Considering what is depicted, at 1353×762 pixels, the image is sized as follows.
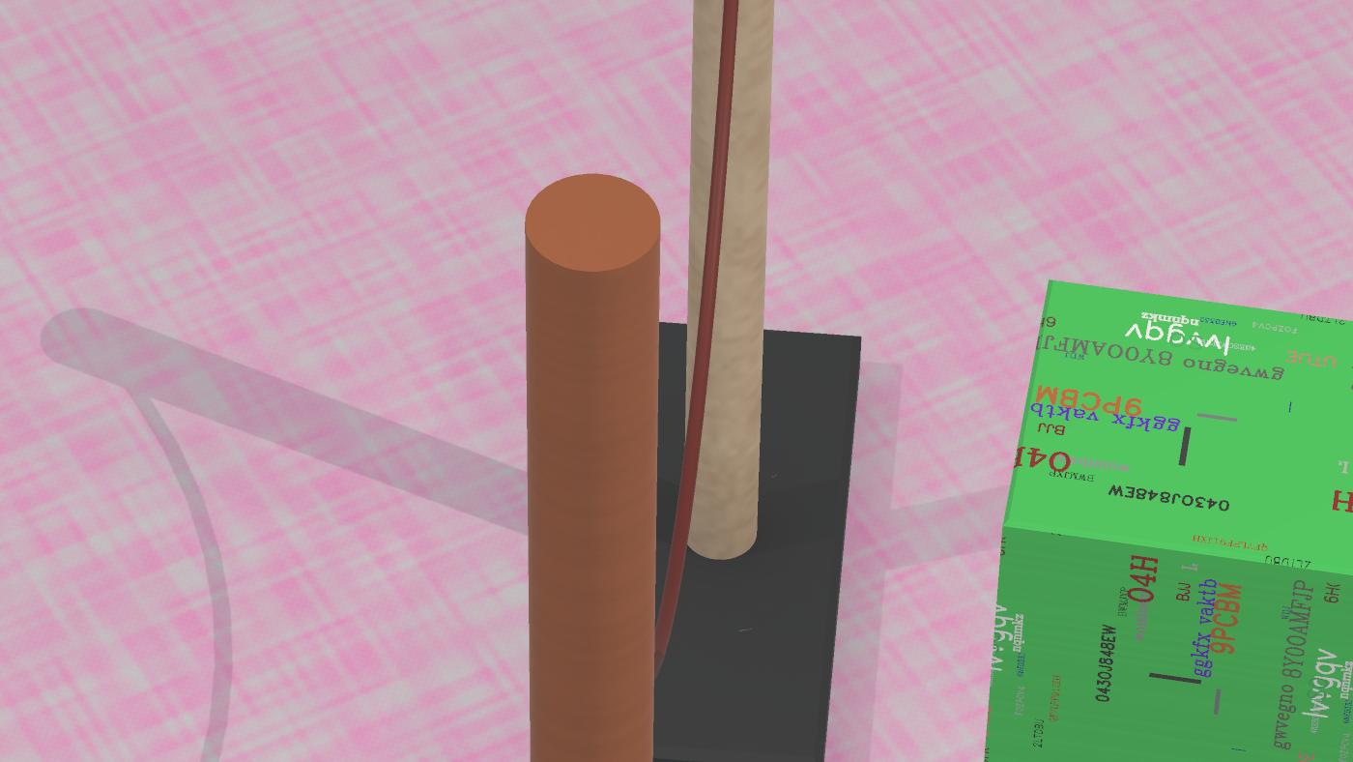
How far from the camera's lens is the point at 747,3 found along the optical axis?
3.976 feet

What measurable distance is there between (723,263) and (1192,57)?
23.8 cm

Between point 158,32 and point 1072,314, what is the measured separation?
52.4 cm

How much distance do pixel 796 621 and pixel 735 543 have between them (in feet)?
0.076

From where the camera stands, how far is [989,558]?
135.9cm

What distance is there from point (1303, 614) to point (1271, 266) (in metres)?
0.467

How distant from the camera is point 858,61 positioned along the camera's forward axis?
1466 millimetres

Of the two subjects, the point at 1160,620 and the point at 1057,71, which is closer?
the point at 1160,620

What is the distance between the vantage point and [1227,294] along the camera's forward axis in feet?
4.642

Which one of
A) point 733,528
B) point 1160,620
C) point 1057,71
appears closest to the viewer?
point 1160,620

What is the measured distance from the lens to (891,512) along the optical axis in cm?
136.8

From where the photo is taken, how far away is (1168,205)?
1434 mm

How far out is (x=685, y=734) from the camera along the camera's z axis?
4.279ft

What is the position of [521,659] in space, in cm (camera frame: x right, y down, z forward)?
(-3.4, 6.2, 133.7)

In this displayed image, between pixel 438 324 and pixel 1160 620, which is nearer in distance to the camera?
pixel 1160 620

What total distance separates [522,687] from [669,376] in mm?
87

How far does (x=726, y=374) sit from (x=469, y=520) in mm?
98

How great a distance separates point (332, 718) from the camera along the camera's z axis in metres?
1.325

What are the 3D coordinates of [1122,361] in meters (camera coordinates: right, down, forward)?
(0.073, -0.003, 0.981)

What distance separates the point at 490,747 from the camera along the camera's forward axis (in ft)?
4.332

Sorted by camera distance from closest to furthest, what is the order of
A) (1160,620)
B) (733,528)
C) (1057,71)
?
(1160,620) < (733,528) < (1057,71)

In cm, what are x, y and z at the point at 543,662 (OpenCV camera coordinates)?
(-2.0, 4.2, 89.9)
